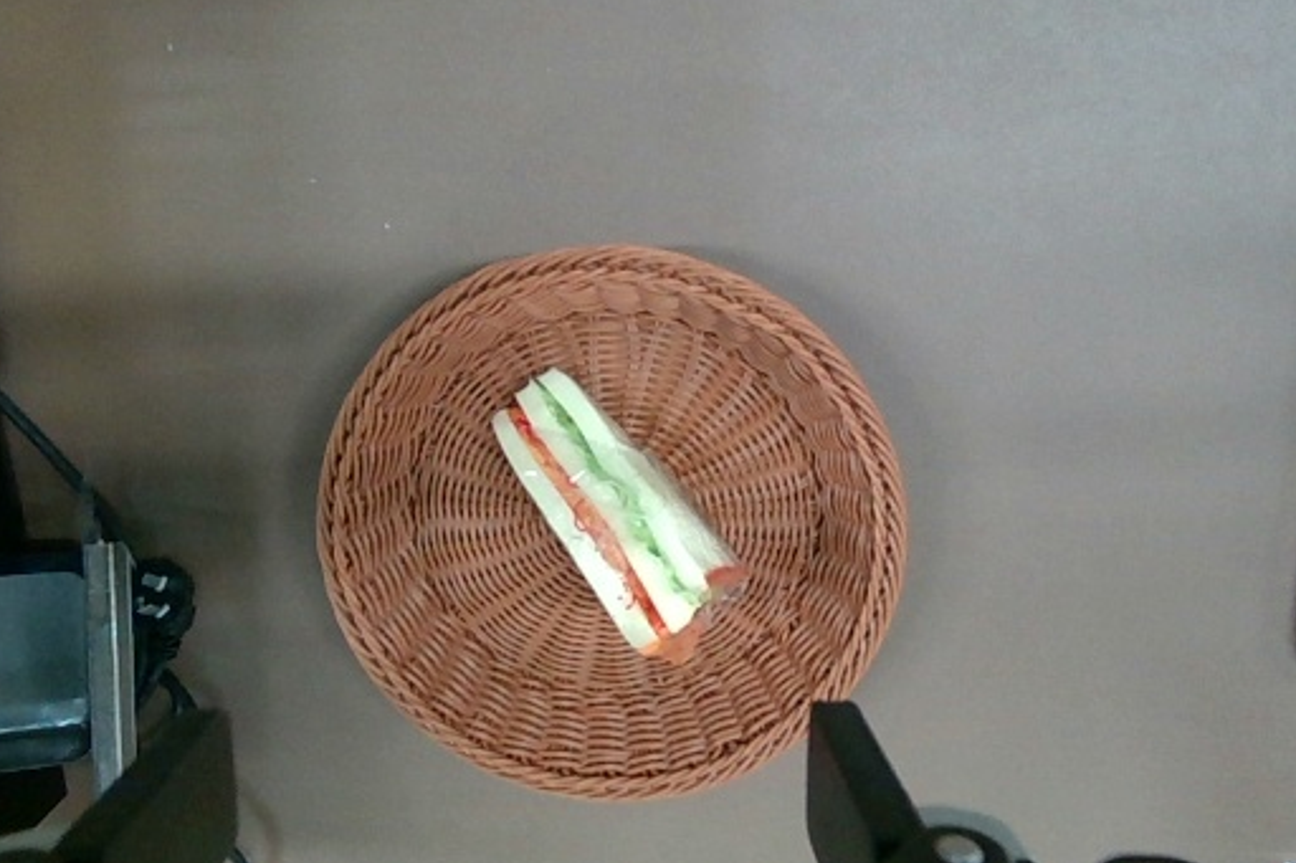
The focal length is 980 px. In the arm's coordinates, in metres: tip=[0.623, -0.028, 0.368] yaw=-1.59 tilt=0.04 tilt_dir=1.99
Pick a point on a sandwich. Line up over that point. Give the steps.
Sandwich: at (611, 509)
Spot straight below the gripper: (653, 365)
Offset right in the picture ≈ -0.017 m
Offset up in the picture ≈ -0.053 m
Picture right, in the arm's axes = (cos(yaw), sin(yaw)) = (cos(-1.59), sin(-1.59)) = (-0.019, -1.000)
Picture up, in the arm's axes = (-sin(yaw), cos(yaw)) = (1.000, -0.019)
Move = offset right × picture right + offset up × picture up = -0.017 × (-0.019, -1.000) + (-0.053) × (1.000, -0.019) = (-0.053, 0.018) m
Goal = tip + move = (0.623, -0.028) + (-0.053, 0.018) = (0.570, -0.010) m
Length of the move = √((-0.053)² + 0.018²) = 0.056 m
Lined up before moving (within 0.02 m)? 0.056 ≥ 0.02, so no
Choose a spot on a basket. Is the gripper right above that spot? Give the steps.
Basket: at (446, 601)
Spot straight below the gripper: (653, 365)
Offset right in the picture ≈ -0.115 m
Offset up in the picture ≈ -0.132 m
Picture right, in the arm's axes = (cos(yaw), sin(yaw)) = (cos(-1.59), sin(-1.59)) = (-0.019, -1.000)
Picture up, in the arm's axes = (-sin(yaw), cos(yaw)) = (1.000, -0.019)
Move = offset right × picture right + offset up × picture up = -0.115 × (-0.019, -1.000) + (-0.132) × (1.000, -0.019) = (-0.130, 0.118) m
Goal = tip + move = (0.623, -0.028) + (-0.130, 0.118) = (0.493, 0.090) m
Length of the move = √((-0.130)² + 0.118²) = 0.176 m
Lined up (within 0.02 m)? 0.176 ≥ 0.02, so no
